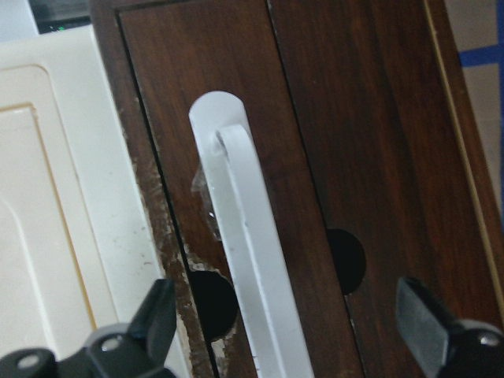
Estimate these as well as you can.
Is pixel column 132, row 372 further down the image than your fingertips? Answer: Yes.
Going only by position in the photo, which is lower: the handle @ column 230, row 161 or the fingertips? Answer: In the photo, the fingertips appear lower than the handle @ column 230, row 161.
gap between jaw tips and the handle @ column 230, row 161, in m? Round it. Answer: 0.06 metres in a straight line.
